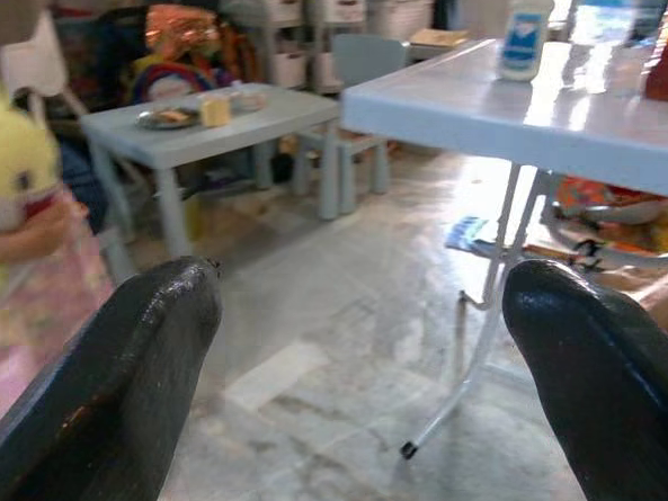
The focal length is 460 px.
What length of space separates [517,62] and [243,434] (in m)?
0.885

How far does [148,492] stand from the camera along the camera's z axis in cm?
7.2

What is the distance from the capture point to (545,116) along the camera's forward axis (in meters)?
0.502

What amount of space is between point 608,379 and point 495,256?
994 mm

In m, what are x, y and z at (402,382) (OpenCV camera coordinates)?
(0.170, 0.328, 1.135)

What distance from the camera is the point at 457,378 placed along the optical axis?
45.33 inches

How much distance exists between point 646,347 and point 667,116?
0.584 metres

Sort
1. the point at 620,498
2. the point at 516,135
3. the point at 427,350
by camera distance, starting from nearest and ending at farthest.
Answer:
the point at 620,498
the point at 516,135
the point at 427,350

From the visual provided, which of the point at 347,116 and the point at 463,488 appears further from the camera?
the point at 463,488

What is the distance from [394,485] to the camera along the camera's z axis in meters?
0.909

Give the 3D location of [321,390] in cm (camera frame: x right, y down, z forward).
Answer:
(-3.1, 33.9, 110.8)

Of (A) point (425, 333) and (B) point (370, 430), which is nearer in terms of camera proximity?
(B) point (370, 430)

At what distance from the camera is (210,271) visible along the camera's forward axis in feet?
0.325

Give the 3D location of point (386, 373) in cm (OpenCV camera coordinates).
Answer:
(13.3, 31.2, 115.9)

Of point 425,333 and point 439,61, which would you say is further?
point 425,333

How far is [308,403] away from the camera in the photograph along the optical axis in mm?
1075

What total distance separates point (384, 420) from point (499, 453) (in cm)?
25.3

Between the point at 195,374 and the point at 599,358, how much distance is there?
2.86 inches

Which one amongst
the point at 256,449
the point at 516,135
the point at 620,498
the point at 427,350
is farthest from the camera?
the point at 427,350

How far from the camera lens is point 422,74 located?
680 millimetres

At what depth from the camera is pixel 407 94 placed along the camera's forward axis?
0.571 m

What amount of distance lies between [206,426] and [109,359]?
1.059m

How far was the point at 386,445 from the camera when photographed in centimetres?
98.7
